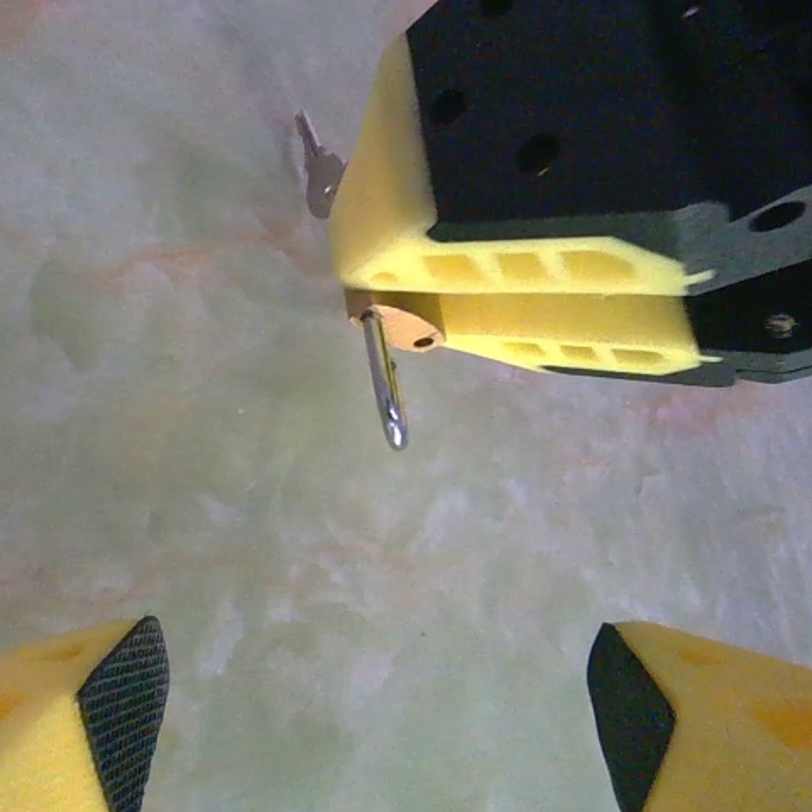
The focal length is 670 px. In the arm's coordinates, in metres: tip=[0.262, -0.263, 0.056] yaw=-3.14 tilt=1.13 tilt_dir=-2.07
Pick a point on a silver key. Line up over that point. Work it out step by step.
Silver key: pixel (325, 168)
Where the gripper would land: (218, 626)
Error right in the picture ≈ 0.015 m
Error up in the picture ≈ 0.116 m
Picture right, in the arm's axes = (cos(yaw), sin(yaw)) = (cos(-3.14), sin(-3.14)) = (-1.000, -0.002)
Picture up, in the arm's axes = (-sin(yaw), cos(yaw)) = (0.002, -1.000)
Move = error right × picture right + error up × picture up = 0.015 × (-1.000, -0.002) + 0.116 × (0.002, -1.000) = (-0.015, -0.116) m
Goal = tip + move = (0.262, -0.263) + (-0.015, -0.116) = (0.247, -0.379) m
Distance to move = √((-0.015)² + (-0.116)²) = 0.117 m
Lined up before moving (within 0.02 m)? 0.117 ≥ 0.02, so no
